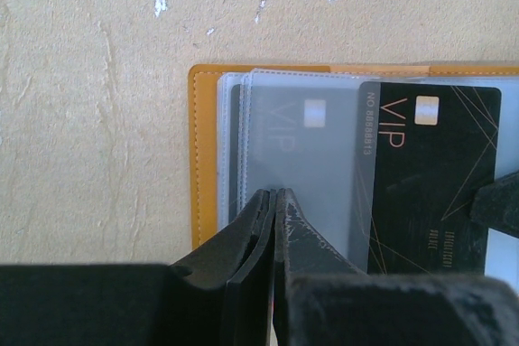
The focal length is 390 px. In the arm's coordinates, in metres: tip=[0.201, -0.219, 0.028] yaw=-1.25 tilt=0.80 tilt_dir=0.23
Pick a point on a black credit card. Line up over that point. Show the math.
Black credit card: pixel (427, 125)
Going straight down, the gripper lands at: (274, 189)
Error right in the image ≈ 0.061 m
Error up in the image ≈ 0.028 m
Image right, in the arm's axes = (cos(yaw), sin(yaw)) = (cos(-1.25), sin(-1.25)) = (0.315, -0.949)
Image up, in the arm's axes = (-sin(yaw), cos(yaw)) = (0.949, 0.315)
Move = error right * image right + error up * image up = 0.061 * (0.315, -0.949) + 0.028 * (0.949, 0.315) = (0.046, -0.049) m
Target = tip + move = (0.201, -0.219) + (0.046, -0.049) = (0.247, -0.268) m
Distance to move = sqrt(0.046^2 + (-0.049)^2) = 0.067 m
Lined up before the move (within 0.02 m)? 0.067 >= 0.02, so no
